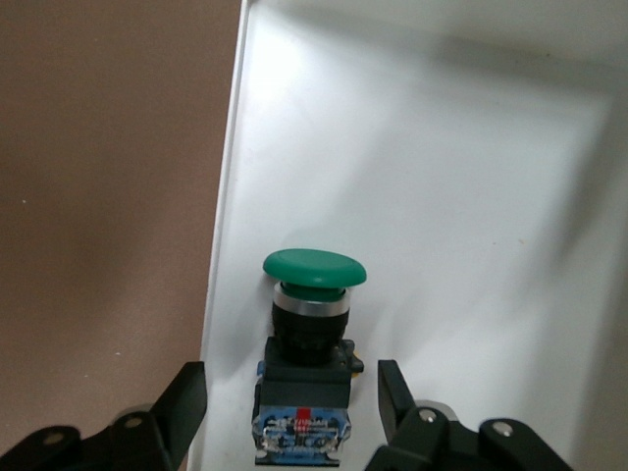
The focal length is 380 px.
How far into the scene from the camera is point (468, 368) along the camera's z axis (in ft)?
0.632

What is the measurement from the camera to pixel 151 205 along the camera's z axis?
232 millimetres

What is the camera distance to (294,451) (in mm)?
141

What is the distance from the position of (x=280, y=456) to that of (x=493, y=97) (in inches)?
7.11

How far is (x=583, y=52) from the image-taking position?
0.568 ft

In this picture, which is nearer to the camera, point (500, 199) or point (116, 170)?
point (500, 199)

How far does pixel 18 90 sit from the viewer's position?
0.217m

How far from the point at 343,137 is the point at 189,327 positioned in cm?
15.3

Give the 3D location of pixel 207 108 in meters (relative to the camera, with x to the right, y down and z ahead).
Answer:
(-0.066, -0.078, 0.229)

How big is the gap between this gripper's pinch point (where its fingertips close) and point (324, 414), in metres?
0.029

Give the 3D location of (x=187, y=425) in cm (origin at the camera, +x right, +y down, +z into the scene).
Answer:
(-4.5, 6.6, 13.3)

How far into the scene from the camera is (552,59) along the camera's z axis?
0.581ft

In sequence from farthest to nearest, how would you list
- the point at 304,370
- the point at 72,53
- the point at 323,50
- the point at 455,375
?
the point at 72,53 > the point at 455,375 > the point at 323,50 > the point at 304,370

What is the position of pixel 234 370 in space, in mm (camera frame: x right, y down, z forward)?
(-40, 65, 184)

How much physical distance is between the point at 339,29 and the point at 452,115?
0.065m

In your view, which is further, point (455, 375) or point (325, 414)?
point (455, 375)

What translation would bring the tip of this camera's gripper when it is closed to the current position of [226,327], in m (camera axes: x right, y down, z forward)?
(-0.032, -0.017, 0.017)

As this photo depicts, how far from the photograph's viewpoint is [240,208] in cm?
17.6

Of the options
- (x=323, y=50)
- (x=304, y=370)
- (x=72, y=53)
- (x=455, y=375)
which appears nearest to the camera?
(x=304, y=370)

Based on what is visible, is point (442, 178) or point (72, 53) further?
point (72, 53)

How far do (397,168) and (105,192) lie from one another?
0.566 feet

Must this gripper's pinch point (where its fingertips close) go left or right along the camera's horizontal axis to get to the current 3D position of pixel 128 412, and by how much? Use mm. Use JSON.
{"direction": "left", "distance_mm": 46}

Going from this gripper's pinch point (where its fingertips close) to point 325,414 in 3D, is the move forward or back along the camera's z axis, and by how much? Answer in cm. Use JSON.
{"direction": "back", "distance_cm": 2.4}

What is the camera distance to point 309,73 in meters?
0.172

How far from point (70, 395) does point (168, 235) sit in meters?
0.121

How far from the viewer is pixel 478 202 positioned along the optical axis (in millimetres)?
183

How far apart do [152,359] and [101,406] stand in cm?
4.6
